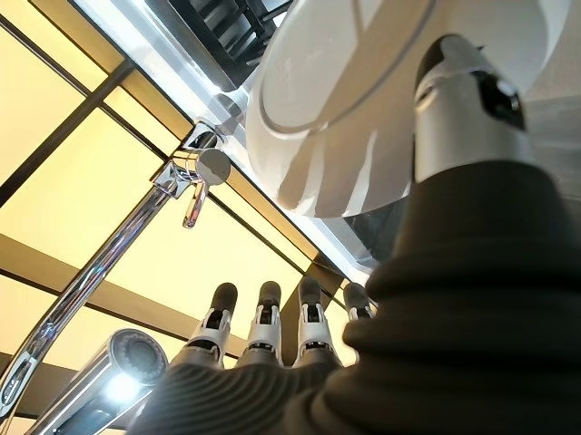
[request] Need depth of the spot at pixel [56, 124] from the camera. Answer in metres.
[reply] approx. 0.332 metres
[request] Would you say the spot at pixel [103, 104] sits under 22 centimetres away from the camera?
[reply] no
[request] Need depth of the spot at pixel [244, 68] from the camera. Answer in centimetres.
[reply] approx. 28.9 centimetres
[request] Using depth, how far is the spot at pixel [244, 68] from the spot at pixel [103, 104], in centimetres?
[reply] approx. 19.8 centimetres
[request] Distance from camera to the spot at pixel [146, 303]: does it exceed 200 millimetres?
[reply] yes
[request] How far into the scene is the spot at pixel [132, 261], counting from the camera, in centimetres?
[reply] approx. 42.3 centimetres
